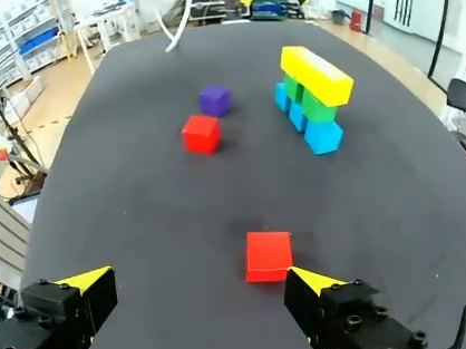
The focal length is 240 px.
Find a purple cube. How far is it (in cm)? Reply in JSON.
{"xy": [213, 100], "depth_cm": 27.7}
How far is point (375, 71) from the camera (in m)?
0.371
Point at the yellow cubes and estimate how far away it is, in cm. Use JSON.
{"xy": [314, 73], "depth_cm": 19.7}
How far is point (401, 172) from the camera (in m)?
0.212
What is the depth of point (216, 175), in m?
0.237
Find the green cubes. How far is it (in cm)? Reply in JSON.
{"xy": [317, 105], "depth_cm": 21.3}
